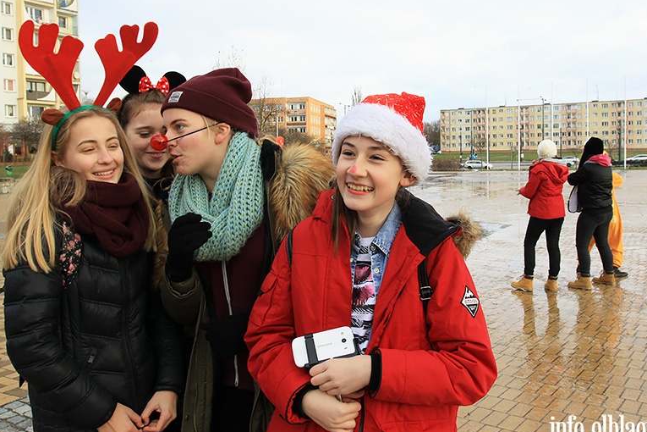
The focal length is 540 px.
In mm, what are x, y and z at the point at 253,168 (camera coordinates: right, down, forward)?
(-276, -184, 2106)

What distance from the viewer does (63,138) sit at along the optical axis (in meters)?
1.98

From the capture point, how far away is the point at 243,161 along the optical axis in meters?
2.11

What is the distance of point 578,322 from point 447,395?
5.09m

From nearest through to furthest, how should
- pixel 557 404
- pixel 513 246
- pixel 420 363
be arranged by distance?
pixel 420 363 < pixel 557 404 < pixel 513 246

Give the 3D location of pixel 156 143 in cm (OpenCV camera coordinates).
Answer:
(-66, -29, 211)

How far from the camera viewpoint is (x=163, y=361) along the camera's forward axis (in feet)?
6.98

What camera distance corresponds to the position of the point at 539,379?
446cm

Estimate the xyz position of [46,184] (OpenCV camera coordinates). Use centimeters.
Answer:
(-99, -11, 190)

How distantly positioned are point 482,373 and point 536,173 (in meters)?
6.15

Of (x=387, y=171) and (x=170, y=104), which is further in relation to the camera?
(x=170, y=104)

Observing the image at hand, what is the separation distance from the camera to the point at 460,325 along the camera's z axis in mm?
1586

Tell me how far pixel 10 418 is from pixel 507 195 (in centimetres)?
2138

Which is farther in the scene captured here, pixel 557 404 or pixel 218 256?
pixel 557 404

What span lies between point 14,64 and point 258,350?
58.0 m

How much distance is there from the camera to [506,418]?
3748 mm

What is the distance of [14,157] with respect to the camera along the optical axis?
42458mm

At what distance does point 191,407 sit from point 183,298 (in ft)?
1.41

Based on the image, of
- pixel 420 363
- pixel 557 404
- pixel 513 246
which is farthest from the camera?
pixel 513 246

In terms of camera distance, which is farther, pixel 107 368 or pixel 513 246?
pixel 513 246

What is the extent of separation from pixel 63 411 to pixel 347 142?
4.28ft

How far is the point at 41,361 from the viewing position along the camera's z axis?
170 centimetres

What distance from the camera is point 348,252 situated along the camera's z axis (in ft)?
5.83
